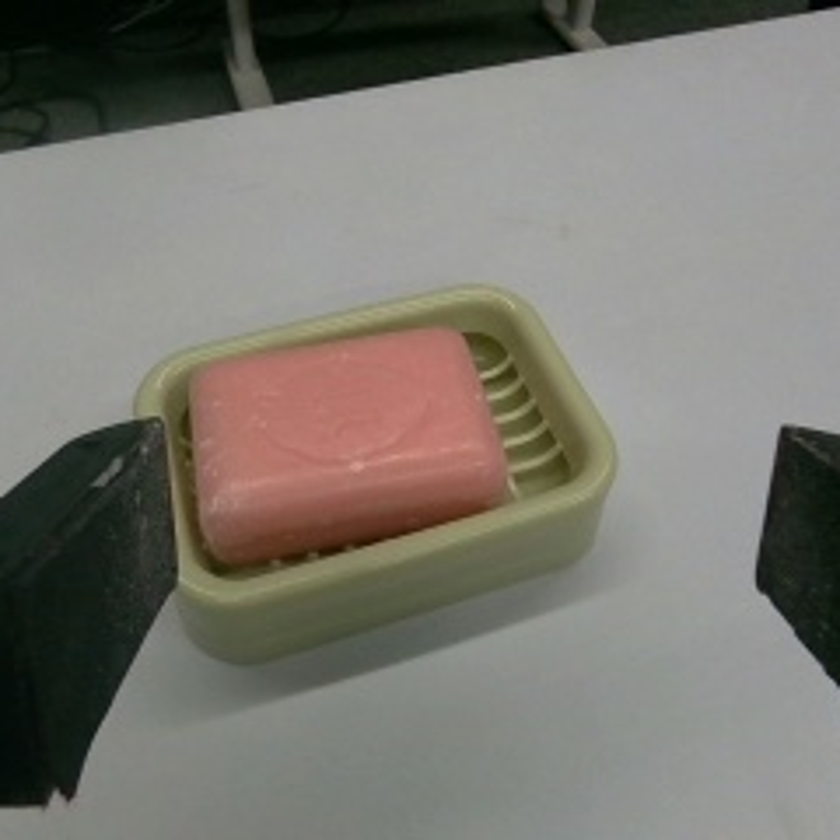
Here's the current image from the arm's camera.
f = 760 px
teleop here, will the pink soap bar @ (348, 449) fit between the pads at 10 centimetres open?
Yes.
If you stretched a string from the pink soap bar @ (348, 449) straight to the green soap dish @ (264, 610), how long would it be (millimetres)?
Roughly 43 millimetres.
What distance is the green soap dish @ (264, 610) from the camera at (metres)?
Roughly 0.181 metres.
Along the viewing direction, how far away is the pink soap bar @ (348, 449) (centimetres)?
Roughly 18.8 centimetres.
